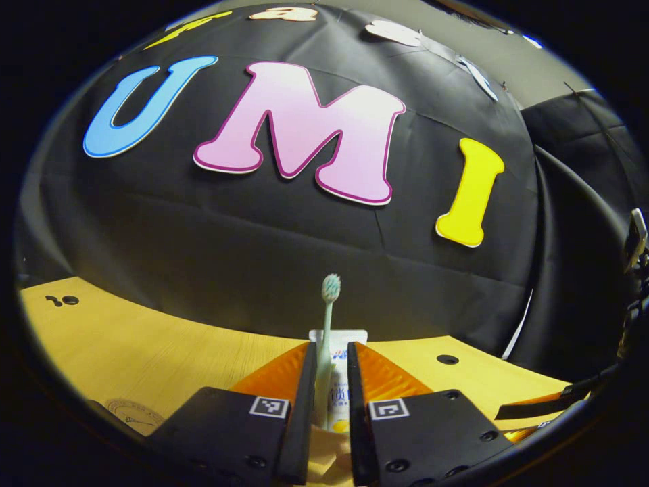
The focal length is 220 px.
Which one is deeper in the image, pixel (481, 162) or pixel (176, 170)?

pixel (481, 162)

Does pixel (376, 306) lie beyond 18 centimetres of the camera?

yep

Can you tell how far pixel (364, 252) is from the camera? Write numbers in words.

thirty-nine centimetres

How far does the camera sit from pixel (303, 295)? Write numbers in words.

thirty-seven centimetres

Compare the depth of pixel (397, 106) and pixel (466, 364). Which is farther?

pixel (397, 106)

